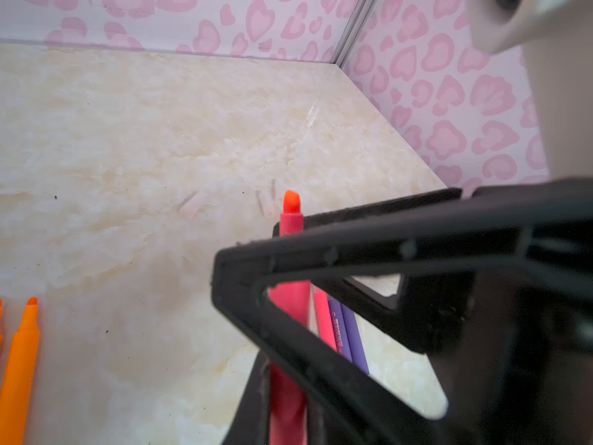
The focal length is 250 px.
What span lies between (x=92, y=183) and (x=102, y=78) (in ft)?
0.600

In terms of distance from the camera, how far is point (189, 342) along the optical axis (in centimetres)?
23.1

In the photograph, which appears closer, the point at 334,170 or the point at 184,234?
the point at 184,234

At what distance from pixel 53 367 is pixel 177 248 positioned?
129 millimetres

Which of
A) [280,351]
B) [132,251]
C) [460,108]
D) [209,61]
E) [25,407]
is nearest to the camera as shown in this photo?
[280,351]

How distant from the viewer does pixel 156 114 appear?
1.178 feet

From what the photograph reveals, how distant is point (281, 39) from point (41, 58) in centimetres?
46.4

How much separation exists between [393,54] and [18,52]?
2.422 feet

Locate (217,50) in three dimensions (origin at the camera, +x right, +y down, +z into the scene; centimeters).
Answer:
(-17.1, -34.7, 53.2)

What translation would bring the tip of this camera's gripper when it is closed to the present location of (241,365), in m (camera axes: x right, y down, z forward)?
(-0.050, 0.078, 0.145)

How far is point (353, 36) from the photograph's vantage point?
701 mm

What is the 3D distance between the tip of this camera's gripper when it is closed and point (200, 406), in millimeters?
171

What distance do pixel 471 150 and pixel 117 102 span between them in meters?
0.710

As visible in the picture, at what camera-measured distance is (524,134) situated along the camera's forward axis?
528 millimetres

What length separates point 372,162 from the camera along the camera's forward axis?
1.727ft

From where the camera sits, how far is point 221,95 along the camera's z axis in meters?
0.441

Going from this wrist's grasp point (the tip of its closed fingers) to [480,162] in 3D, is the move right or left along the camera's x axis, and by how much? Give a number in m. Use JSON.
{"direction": "right", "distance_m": 0.430}

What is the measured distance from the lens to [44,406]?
0.572ft

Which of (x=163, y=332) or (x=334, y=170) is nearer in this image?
(x=163, y=332)

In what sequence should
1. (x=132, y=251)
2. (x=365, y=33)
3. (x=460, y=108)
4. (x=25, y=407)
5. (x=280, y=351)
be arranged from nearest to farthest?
(x=280, y=351) → (x=25, y=407) → (x=132, y=251) → (x=460, y=108) → (x=365, y=33)

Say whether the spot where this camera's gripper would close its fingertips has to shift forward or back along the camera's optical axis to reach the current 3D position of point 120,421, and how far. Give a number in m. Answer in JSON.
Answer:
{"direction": "forward", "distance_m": 0.093}

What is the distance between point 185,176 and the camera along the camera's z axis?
1.063ft

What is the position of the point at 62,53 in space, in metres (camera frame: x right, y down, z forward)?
(-0.338, -0.228, 0.345)

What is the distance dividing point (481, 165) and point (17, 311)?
79.1 centimetres

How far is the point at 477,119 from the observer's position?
57.7 cm

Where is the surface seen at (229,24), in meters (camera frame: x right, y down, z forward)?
(-0.138, -0.381, 0.507)

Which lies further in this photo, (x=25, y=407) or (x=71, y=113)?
(x=71, y=113)
